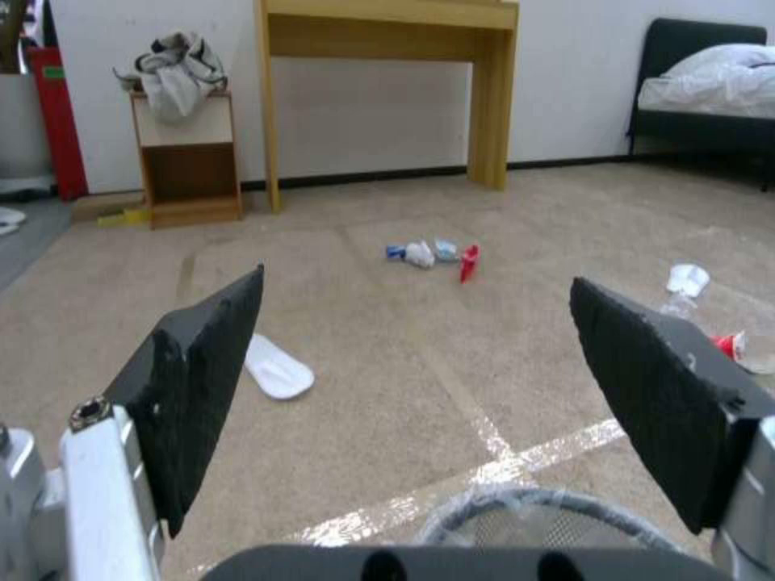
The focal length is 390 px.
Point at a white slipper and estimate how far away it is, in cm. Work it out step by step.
Position in the image: (283, 378)
Edges: (262, 389), (287, 353)
Size in the image = √((287 - 262)² + (389 - 353)²) = 44 px
True size ≈ 10.2 cm
Depth = focal length × true size / size in the image = 390 × 10.2 / 44 = 90.4 cm
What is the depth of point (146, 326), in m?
1.040
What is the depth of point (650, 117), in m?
3.053
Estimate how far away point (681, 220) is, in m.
1.926
